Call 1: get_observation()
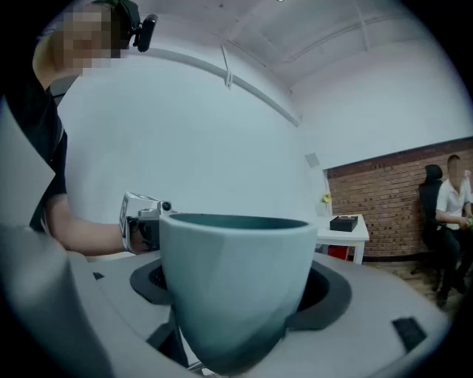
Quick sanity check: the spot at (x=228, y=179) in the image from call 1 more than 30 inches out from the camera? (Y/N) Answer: N
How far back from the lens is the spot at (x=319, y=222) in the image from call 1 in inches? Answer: 43.4
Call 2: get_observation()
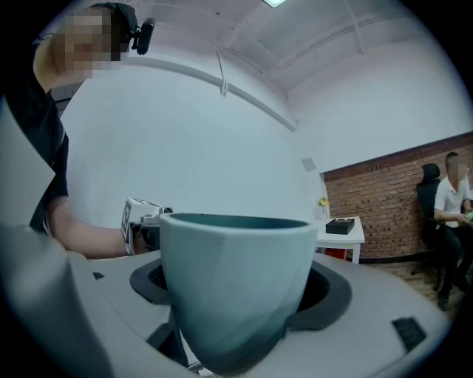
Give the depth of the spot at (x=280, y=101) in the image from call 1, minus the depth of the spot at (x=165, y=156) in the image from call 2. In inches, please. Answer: 25.4
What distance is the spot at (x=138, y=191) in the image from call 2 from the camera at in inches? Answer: 15.2
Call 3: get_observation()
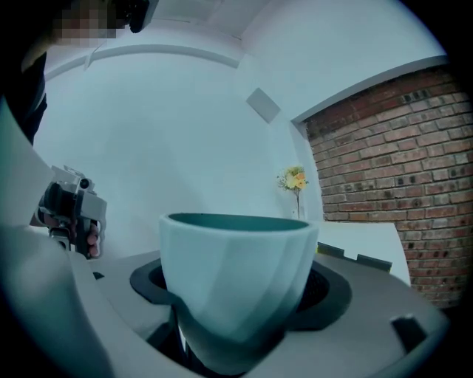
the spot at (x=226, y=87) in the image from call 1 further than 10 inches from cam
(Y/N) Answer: Y
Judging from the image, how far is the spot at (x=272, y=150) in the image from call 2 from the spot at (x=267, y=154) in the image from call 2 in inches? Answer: 4.3
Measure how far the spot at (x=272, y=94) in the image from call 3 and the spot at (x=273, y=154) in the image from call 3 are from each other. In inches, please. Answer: 16.5
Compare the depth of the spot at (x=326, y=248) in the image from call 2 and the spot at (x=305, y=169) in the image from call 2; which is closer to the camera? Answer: spot at (x=326, y=248) in the image from call 2
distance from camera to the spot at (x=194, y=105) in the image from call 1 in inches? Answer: 20.7
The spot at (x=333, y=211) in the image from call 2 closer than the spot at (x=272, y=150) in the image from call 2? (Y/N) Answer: N
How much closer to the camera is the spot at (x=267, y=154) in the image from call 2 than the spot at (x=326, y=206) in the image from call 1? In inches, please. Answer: 10.8
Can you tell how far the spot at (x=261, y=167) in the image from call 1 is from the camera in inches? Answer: 30.6
